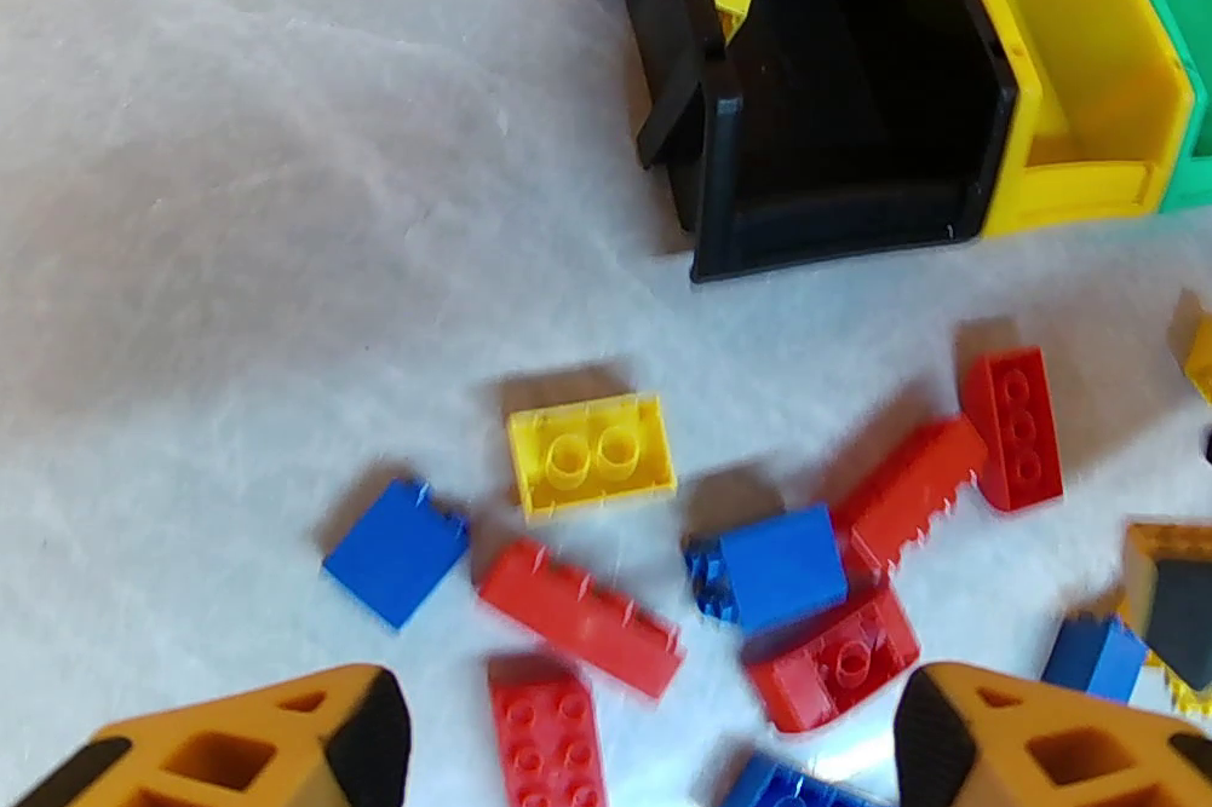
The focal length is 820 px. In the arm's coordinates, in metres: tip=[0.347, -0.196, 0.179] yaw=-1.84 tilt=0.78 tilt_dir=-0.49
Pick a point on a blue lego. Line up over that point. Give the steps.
Blue lego: pixel (401, 549)
Spot straight below the gripper: (488, 587)
Offset right in the picture ~ -0.025 m
Offset up in the picture ~ 0.010 m
Picture right, in the arm's axes = (cos(yaw), sin(yaw)) = (cos(-1.84), sin(-1.84)) = (-0.266, -0.964)
Picture up, in the arm's axes = (-sin(yaw), cos(yaw)) = (0.964, -0.266)
Move = offset right * picture right + offset up * picture up = -0.025 * (-0.266, -0.964) + 0.010 * (0.964, -0.266) = (0.016, 0.021) m
New position = tip + move = (0.347, -0.196) + (0.016, 0.021) = (0.363, -0.175) m
Distance to move = sqrt(0.016**2 + 0.021**2) = 0.026 m
Lined up before moving (within 0.02 m)? 0.026 >= 0.02, so no
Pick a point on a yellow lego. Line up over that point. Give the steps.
Yellow lego: pixel (590, 450)
Spot straight below the gripper: (488, 587)
Offset right in the picture ~ 0.033 m
Offset up in the picture ~ 0.042 m
Picture right, in the arm's axes = (cos(yaw), sin(yaw)) = (cos(-1.84), sin(-1.84)) = (-0.266, -0.964)
Picture up, in the arm's axes = (-sin(yaw), cos(yaw)) = (0.964, -0.266)
Move = offset right * picture right + offset up * picture up = 0.033 * (-0.266, -0.964) + 0.042 * (0.964, -0.266) = (0.032, -0.043) m
New position = tip + move = (0.347, -0.196) + (0.032, -0.043) = (0.379, -0.239) m
Distance to move = sqrt(0.032**2 + (-0.043)**2) = 0.054 m
Lined up before moving (within 0.02 m)? 0.054 >= 0.02, so no
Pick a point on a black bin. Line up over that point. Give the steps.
Black bin: pixel (848, 124)
Spot straight below the gripper: (488, 587)
Offset right in the picture ~ 0.143 m
Offset up in the picture ~ 0.175 m
Picture right, in the arm's axes = (cos(yaw), sin(yaw)) = (cos(-1.84), sin(-1.84)) = (-0.266, -0.964)
Picture up, in the arm's axes = (-sin(yaw), cos(yaw)) = (0.964, -0.266)
Move = offset right * picture right + offset up * picture up = 0.143 * (-0.266, -0.964) + 0.175 * (0.964, -0.266) = (0.131, -0.184) m
New position = tip + move = (0.347, -0.196) + (0.131, -0.184) = (0.478, -0.380) m
Distance to move = sqrt(0.131**2 + (-0.184)**2) = 0.226 m
Lined up before moving (within 0.02 m)? 0.226 >= 0.02, so no
